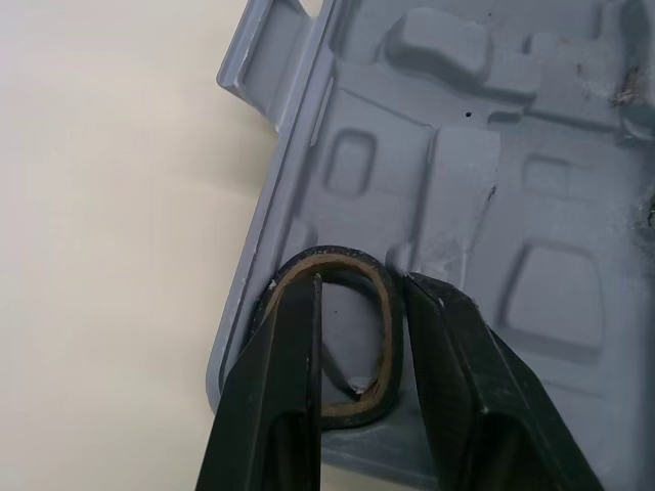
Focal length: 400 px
Question: Where along the depth axis is the surface at (463, 458), counting from the camera? No need to be exact. Say it as you would aloud.
Answer: Six centimetres.

Question: For this photo, is the surface at (410, 171) or the surface at (312, 310) closer to the camera?
Answer: The surface at (312, 310).

Question: please estimate depth for the black tape roll at (344, 264)
No need to be exact. Say it as you would aloud.
Answer: Ten centimetres.

Question: What's the distance to the surface at (636, 371) from the camera position? No need to be exact. Say it as you would aloud.
Answer: Ten centimetres.

Question: Looking at this photo, what's the depth of the surface at (340, 316)? No need to be exact. Say it as you would aloud.
Answer: Ten centimetres.

Question: What's the depth of the surface at (363, 407) in this frame? No need to be exact. Say it as you would aloud.
Answer: Nine centimetres.

